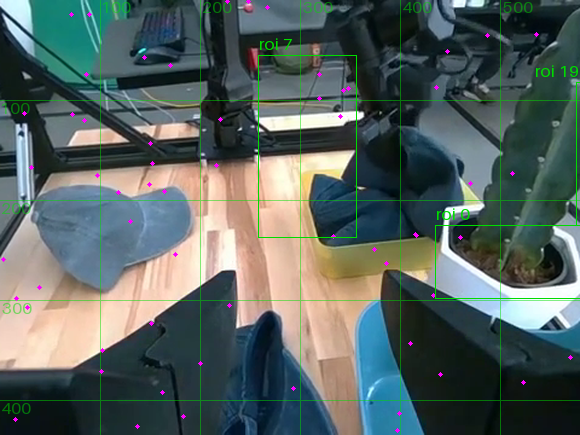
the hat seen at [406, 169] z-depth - 20.6 inches
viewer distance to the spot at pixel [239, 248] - 23.7 inches
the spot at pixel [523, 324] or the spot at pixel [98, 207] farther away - The spot at pixel [98, 207]
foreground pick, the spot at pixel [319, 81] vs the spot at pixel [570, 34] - The spot at pixel [570, 34]
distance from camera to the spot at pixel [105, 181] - 30.0 inches
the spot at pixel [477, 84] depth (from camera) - 128.7 inches
